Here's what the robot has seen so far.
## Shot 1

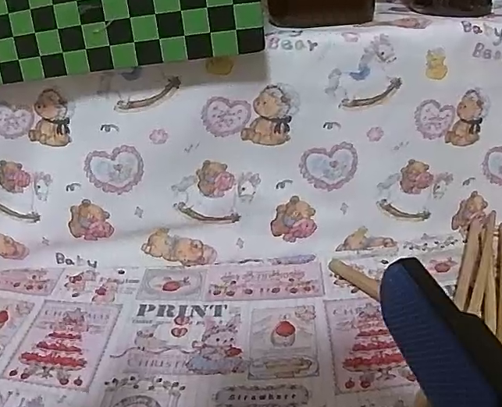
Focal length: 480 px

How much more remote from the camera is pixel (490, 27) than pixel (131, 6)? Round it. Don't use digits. Four centimetres.
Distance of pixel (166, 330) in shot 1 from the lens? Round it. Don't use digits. Twenty-six centimetres.
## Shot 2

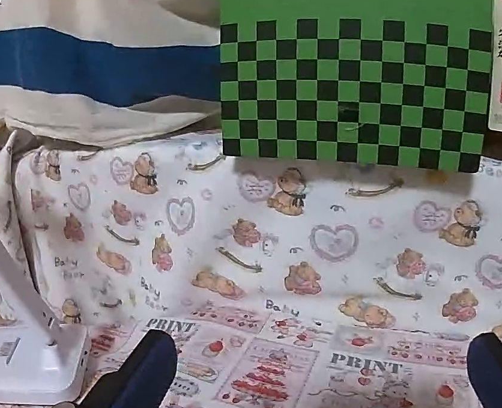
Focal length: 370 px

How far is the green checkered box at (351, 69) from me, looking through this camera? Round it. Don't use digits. Twenty-one centimetres.
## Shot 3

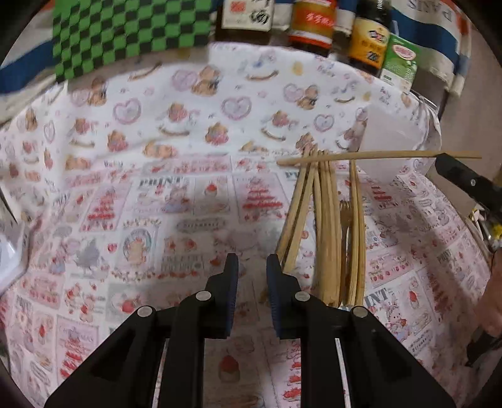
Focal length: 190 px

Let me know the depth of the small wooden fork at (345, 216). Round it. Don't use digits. Eighteen centimetres.
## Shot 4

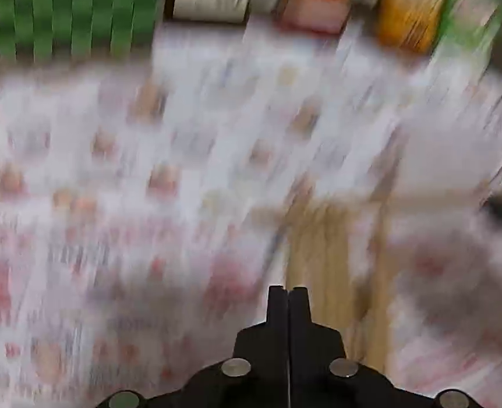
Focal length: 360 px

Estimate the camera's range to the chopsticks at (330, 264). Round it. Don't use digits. Twenty-seven centimetres.
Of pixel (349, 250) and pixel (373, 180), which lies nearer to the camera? Pixel (349, 250).
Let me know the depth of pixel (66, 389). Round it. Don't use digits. Sixteen centimetres.
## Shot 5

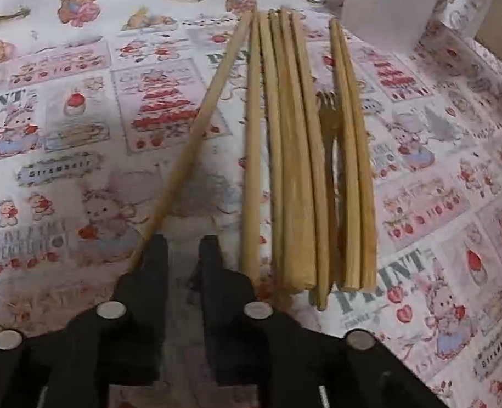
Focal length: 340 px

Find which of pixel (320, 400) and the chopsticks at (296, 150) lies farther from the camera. The chopsticks at (296, 150).
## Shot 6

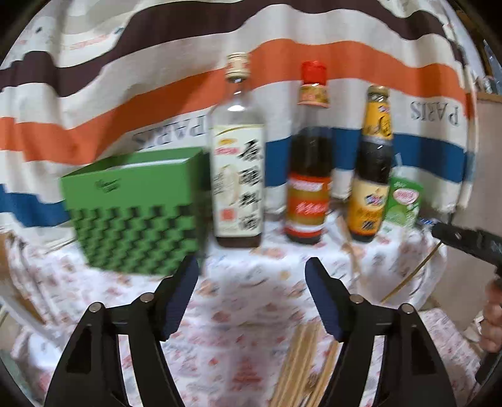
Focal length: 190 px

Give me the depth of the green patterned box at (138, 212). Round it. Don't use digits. Seventeen centimetres.
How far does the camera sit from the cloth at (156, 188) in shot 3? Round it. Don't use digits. Nineteen centimetres.
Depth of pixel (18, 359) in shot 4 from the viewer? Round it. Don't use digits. Sixteen centimetres.
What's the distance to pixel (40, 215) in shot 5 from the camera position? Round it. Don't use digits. Thirteen centimetres.
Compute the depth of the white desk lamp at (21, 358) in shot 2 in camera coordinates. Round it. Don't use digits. Twenty-three centimetres.
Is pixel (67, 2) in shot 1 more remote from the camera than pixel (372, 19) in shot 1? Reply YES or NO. NO.
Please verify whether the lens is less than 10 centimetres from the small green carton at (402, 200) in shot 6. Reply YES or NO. NO.
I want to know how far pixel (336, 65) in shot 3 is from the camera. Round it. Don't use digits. Eighteen centimetres.
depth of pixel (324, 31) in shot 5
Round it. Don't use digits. Twenty-five centimetres.
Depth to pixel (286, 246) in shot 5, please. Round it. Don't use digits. Fourteen centimetres.
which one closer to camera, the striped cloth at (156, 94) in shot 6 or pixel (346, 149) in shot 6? The striped cloth at (156, 94) in shot 6.
